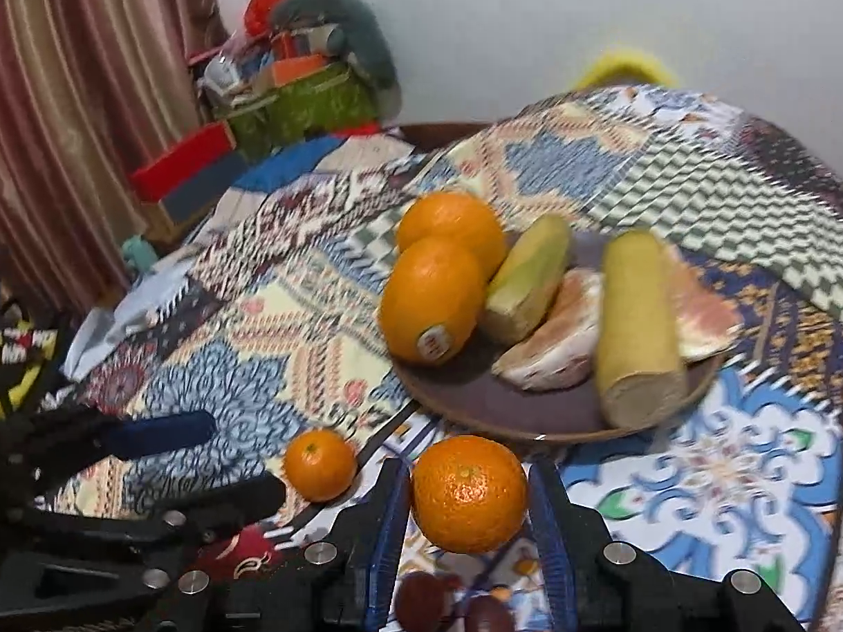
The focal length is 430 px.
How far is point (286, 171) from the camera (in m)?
0.872
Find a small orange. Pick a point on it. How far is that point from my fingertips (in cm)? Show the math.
Where the fingertips would meet: at (467, 489), depth: about 12.9 cm
Small orange: at (469, 492), depth: about 11.2 cm
Ahead = object depth - fingertip depth = 11.2 - 12.9 = -1.7 cm
Right of the fingertips: about 0.0 cm
Down from the fingertips: about -0.4 cm
Distance = sqrt(ahead^2 + right^2 + down^2) = sqrt((-1.7)^2 + 0.0^2 + (-0.4)^2) = 1.7 cm
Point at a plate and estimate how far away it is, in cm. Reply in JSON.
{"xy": [477, 410], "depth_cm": 19.7}
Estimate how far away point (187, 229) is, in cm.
86.4
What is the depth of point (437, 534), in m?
0.113
